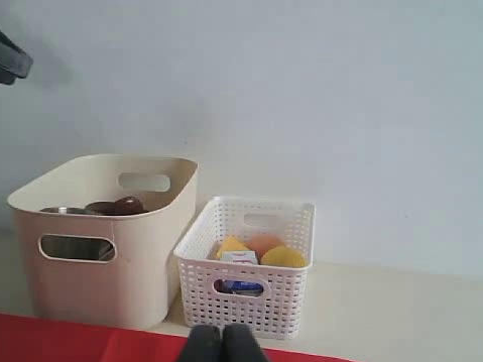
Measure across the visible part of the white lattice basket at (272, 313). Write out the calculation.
Real span ≈ 13.3 cm
Opposite edges: (179, 258), (307, 272)
Span in pixels = √((307 − 179)² + (272 − 258)²) = 129 px
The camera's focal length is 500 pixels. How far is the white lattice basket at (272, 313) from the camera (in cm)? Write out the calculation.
Depth = focal length × real span / span in pixels = 500 × 13.3 / 129 = 51.6 cm
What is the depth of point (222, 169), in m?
0.691
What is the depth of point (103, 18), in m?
0.639
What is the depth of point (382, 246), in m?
0.683
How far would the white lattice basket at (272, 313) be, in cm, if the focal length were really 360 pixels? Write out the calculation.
Depth = focal length × real span / span in pixels = 360 × 13.3 / 129 = 37.1 cm
